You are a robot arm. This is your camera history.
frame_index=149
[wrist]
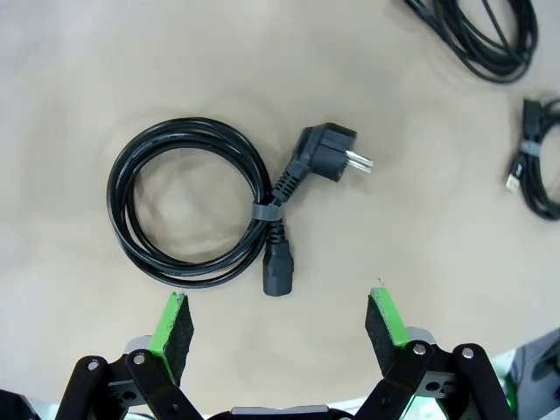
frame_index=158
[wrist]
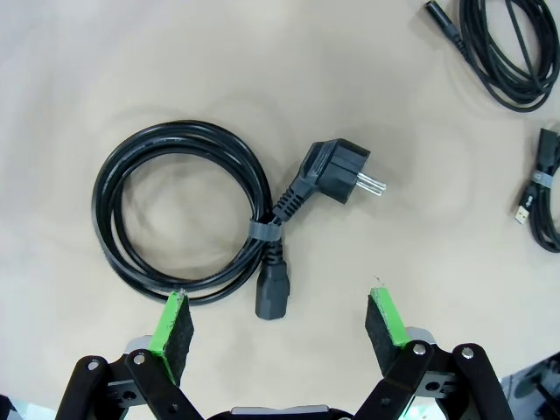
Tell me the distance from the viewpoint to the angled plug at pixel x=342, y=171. Looks like 7 inches.
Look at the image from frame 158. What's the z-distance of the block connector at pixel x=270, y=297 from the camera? The depth is 8 inches.
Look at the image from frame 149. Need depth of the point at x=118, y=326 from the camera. Around 10 inches.
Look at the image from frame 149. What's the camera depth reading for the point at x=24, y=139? Maybe 8 inches.
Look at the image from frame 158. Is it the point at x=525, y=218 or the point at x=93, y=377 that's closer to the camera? Pretty sure it's the point at x=93, y=377.
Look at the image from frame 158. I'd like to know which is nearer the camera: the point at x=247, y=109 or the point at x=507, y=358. The point at x=247, y=109, it seems.
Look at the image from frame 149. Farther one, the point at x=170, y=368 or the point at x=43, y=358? It would be the point at x=43, y=358.
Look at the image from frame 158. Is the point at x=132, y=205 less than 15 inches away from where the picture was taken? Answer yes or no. Yes.
